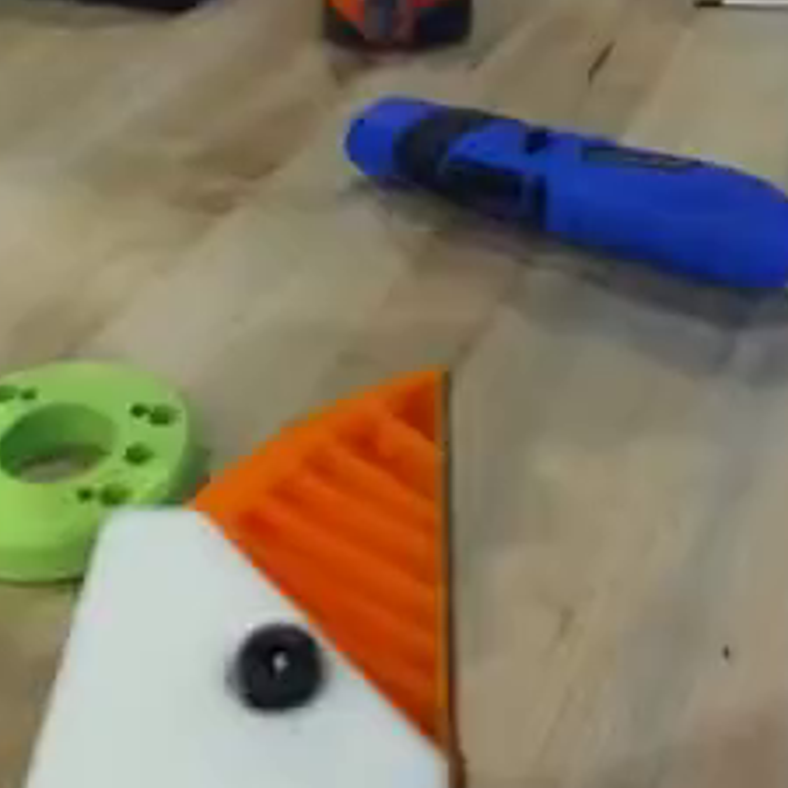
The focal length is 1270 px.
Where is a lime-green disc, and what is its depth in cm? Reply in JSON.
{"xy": [64, 446], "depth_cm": 42.7}
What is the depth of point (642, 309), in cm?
49.5
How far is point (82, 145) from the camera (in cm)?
60.6
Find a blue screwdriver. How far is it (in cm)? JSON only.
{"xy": [677, 215], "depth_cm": 48.5}
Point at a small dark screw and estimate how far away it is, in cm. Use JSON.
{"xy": [281, 653], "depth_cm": 13.1}
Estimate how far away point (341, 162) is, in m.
0.59
